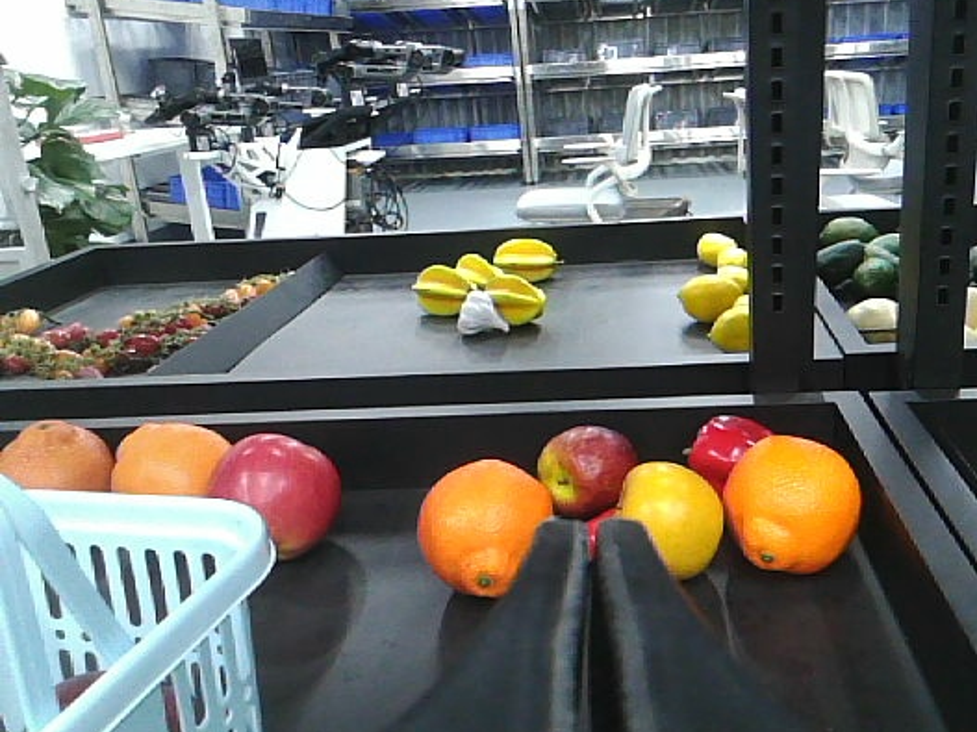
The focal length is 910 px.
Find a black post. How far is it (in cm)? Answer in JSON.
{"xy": [940, 228], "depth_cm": 73.8}
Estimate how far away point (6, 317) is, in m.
1.302
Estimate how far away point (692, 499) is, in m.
0.615
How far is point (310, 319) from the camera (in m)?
1.335
